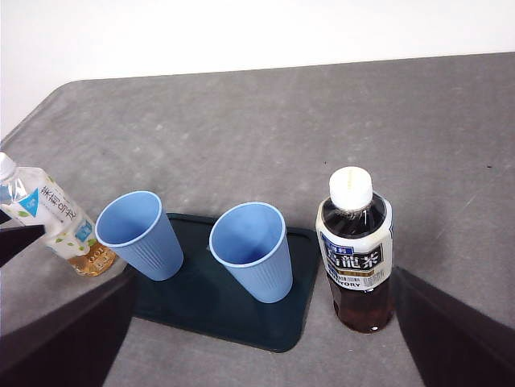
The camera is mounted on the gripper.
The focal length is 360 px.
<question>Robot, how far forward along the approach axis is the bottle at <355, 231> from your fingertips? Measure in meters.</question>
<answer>0.139</answer>
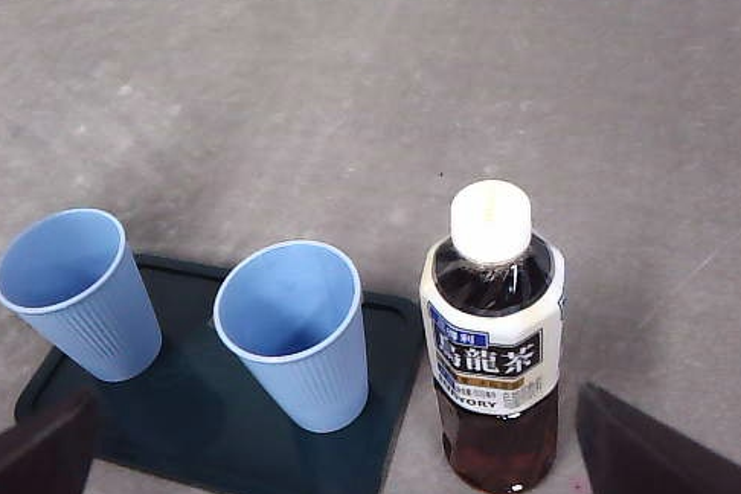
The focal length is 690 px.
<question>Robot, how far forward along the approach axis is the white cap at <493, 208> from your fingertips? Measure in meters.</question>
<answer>0.146</answer>
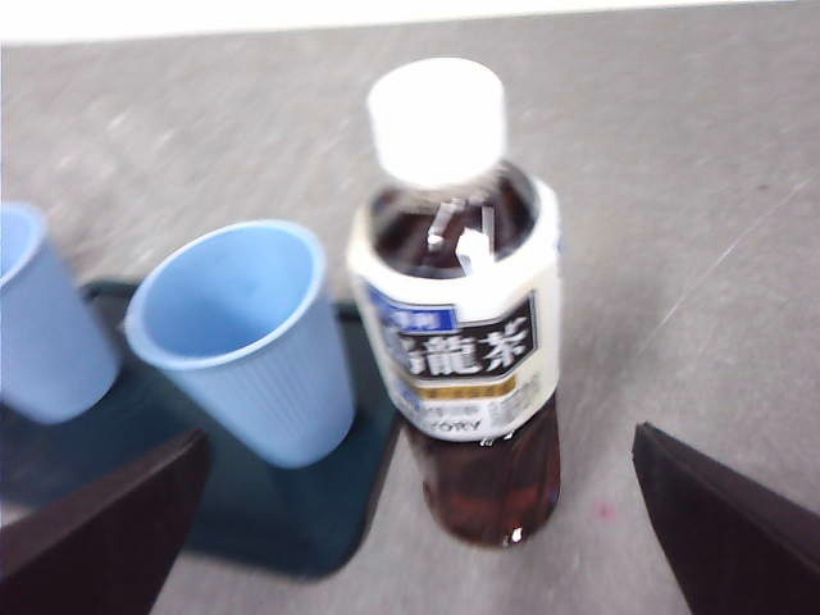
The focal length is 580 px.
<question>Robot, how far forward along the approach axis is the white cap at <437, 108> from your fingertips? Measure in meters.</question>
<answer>0.044</answer>
